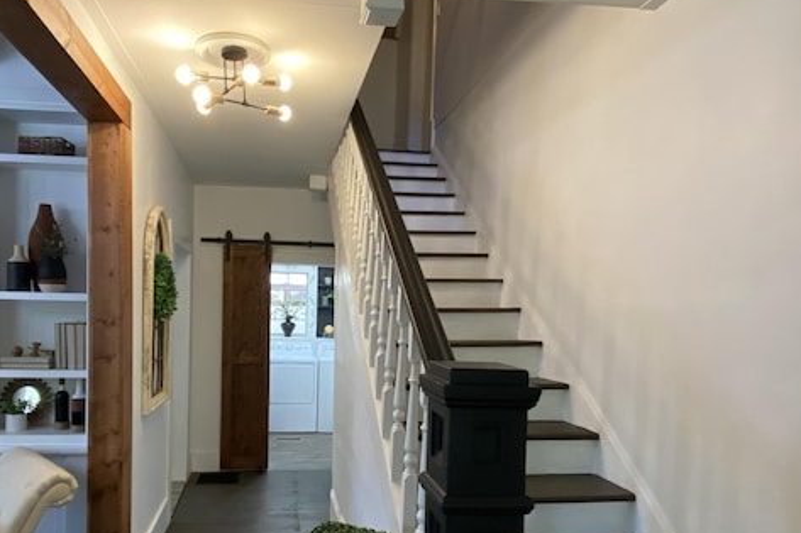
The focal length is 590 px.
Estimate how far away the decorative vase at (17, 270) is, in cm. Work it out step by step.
Opposite edges: (19, 244), (19, 291)
True span ~ 23.4 cm
Span in pixels = 291 - 244 = 47 px
Depth = focal length * true span / span in pixels = 590 * 23.4 / 47 = 293.7 cm
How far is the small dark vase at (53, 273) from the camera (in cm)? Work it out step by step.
Opposite edges: (52, 255), (52, 292)
True span ~ 18.4 cm
Span in pixels = 292 - 255 = 37 px
Depth = focal length * true span / span in pixels = 590 * 18.4 / 37 = 293.4 cm
